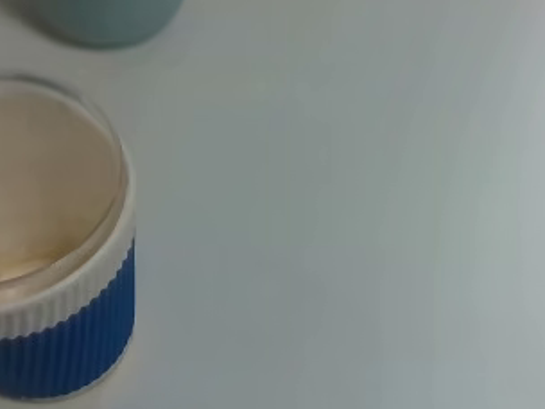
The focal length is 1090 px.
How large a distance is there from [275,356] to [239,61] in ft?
0.453

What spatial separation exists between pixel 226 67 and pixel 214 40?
0.052 feet

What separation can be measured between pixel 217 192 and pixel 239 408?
3.51 inches

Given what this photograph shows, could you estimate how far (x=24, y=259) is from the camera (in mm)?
350

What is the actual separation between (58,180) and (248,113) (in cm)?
12.3

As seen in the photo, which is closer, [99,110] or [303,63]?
[99,110]

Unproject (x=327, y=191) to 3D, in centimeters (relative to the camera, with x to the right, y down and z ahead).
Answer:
(2.1, -0.5, 41.6)

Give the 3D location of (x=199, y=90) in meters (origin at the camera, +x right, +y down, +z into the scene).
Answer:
(-0.029, -0.046, 0.444)

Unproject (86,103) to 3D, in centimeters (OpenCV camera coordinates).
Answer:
(-5.3, -2.9, 32.4)

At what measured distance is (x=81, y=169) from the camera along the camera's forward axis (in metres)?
0.324

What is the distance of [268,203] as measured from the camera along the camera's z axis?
412mm

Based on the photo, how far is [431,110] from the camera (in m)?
0.444

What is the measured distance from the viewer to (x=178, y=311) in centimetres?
38.3

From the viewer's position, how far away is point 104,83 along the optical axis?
1.459 feet

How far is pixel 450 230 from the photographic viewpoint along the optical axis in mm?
408

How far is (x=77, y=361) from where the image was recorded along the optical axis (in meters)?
0.338

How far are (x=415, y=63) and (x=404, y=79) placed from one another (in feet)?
0.036

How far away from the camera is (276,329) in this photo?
380mm

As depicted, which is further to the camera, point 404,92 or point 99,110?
point 404,92

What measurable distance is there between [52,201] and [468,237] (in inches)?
6.17

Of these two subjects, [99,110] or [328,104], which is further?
[328,104]
